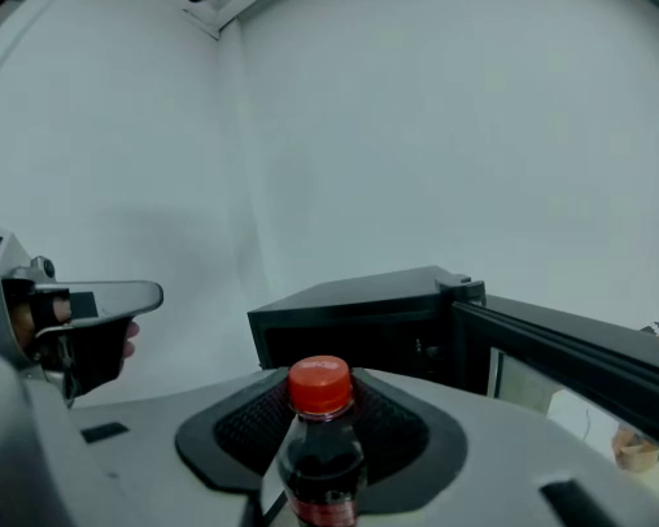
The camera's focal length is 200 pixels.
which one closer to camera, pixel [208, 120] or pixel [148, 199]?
pixel [148, 199]
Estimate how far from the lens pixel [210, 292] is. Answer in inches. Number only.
24.3
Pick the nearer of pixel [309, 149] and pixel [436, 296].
pixel [436, 296]
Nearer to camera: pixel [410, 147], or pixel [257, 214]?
pixel [410, 147]
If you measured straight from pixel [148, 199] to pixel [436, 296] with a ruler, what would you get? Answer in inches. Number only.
30.6
